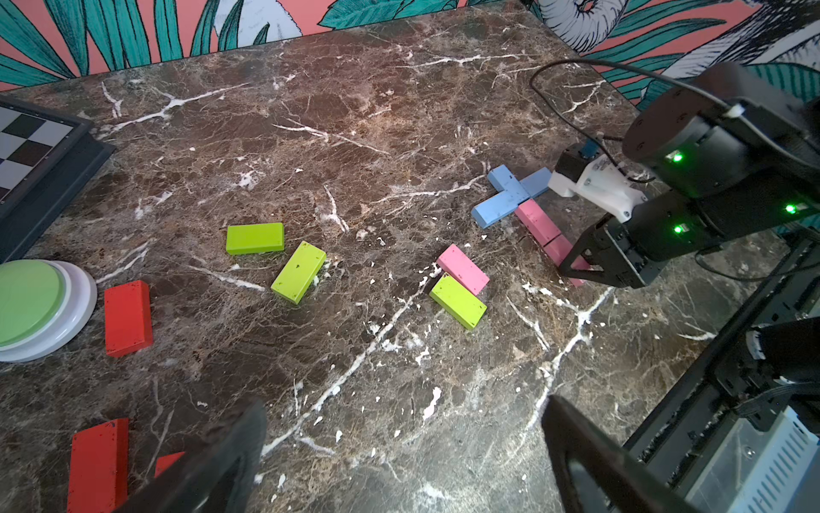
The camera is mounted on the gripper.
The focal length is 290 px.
Prompt: Which side would I find the lime green block @ column 448, row 293 on relative to my fingers, left or right?
Response: right

Prompt: how far ahead along the gripper direction is the lime green block @ column 448, row 293
Report lengths in metres. Round it.
Response: ~0.21 metres

